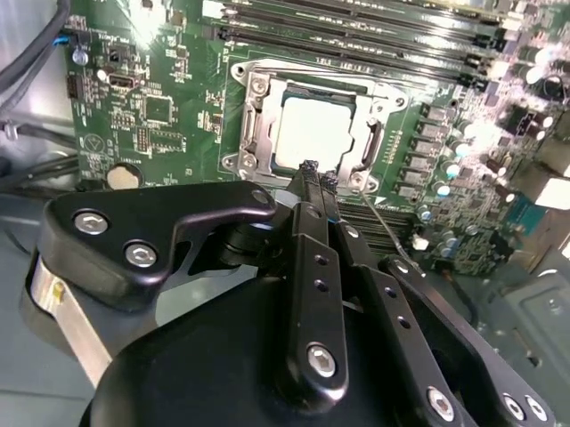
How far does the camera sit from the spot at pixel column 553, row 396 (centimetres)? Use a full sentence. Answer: The spot at pixel column 553, row 396 lies at roughly 17.8 centimetres from the camera.
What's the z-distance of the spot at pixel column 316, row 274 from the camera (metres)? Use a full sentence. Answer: Measured from the camera, the spot at pixel column 316, row 274 is 0.085 metres away.
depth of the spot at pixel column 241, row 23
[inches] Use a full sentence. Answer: In this image, the depth of the spot at pixel column 241, row 23 is roughly 7.2 inches.
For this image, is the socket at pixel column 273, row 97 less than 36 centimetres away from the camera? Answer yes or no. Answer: Yes.
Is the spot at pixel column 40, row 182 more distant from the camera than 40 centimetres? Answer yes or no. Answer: No.
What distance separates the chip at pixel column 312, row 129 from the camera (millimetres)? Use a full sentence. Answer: The camera is separated from the chip at pixel column 312, row 129 by 205 millimetres.
